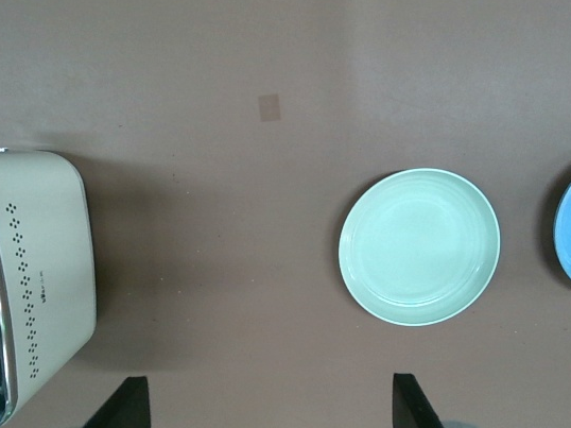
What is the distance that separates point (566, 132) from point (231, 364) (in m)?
0.514

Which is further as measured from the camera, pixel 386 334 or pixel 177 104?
pixel 386 334

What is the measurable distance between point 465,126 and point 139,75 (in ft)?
1.270

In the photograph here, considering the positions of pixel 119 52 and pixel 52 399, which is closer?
pixel 119 52

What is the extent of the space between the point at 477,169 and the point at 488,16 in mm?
174

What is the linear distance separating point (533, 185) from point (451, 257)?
0.134 m

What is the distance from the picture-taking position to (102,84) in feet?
1.582

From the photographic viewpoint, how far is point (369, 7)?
0.467 m

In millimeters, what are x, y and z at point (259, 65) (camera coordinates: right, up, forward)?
(-29, 170, 478)

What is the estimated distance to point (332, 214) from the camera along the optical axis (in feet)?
1.668

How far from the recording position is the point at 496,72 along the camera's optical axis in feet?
1.568

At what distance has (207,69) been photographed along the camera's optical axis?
1.572ft

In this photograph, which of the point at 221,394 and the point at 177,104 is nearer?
the point at 177,104

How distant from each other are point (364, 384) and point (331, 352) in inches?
2.69

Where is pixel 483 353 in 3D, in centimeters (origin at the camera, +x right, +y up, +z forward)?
(26.9, -18.9, 54.1)

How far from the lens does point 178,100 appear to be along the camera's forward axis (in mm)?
485

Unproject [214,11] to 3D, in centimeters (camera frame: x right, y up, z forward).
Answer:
(-7.8, 22.6, 46.8)

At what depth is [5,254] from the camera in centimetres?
34.8

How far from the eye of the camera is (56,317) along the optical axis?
418mm

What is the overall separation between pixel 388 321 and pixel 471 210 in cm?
17.1

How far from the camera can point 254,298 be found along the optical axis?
0.528 metres
